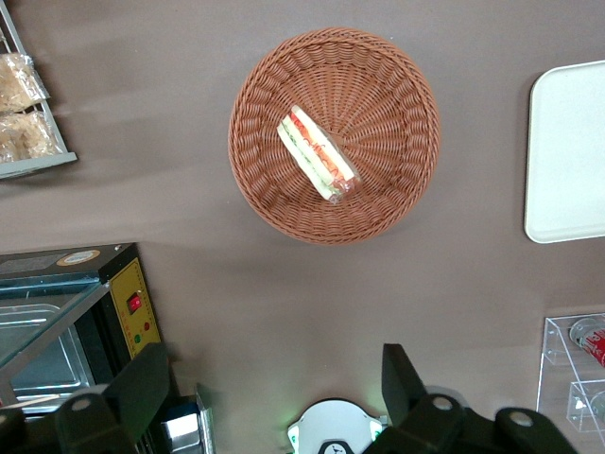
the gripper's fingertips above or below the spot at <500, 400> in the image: Above.
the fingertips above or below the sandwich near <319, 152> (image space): Below.
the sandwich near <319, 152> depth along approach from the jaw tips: 33.1 cm.
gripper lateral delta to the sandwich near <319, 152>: Right 3.2 cm.
